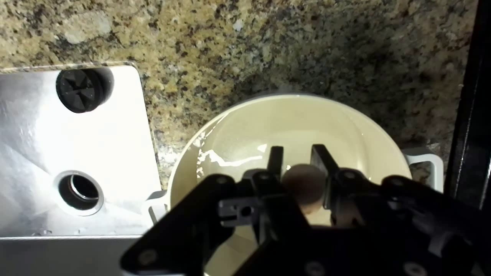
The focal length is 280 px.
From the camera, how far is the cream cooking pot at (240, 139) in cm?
36.3

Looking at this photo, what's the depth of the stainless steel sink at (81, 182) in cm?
61.6

